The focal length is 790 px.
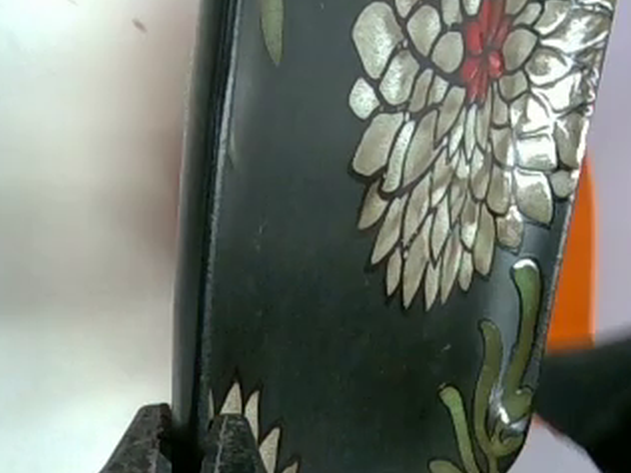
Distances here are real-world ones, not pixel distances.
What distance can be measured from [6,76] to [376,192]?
0.261 metres

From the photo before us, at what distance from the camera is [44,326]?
377 mm

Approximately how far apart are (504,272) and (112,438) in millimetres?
248

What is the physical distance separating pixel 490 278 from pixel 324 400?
90mm

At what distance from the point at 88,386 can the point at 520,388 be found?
227mm

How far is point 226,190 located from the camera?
11.9cm

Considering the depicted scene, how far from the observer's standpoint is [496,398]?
26.4 centimetres

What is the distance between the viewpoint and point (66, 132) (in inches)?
16.06

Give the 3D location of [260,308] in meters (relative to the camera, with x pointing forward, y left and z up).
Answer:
(0.147, 0.010, -0.014)

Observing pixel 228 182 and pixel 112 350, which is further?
pixel 112 350

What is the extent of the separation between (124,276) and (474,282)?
0.806 ft

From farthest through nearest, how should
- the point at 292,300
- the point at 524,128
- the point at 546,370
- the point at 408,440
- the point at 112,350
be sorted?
the point at 112,350 → the point at 546,370 → the point at 524,128 → the point at 408,440 → the point at 292,300

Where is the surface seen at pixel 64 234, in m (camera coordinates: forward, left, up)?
(0.397, 0.129, 0.001)

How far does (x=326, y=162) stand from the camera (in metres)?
0.162

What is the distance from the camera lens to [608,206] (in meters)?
0.790

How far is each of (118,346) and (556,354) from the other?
0.224m

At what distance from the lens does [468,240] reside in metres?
0.233

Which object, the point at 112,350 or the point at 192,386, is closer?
the point at 192,386

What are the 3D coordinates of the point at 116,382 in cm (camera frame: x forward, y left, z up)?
(41.6, 10.9, -7.9)

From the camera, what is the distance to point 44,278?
38.2 centimetres

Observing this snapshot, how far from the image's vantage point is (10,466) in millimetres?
347

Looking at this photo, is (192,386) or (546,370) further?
(546,370)

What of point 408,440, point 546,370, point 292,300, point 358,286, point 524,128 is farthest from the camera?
point 546,370
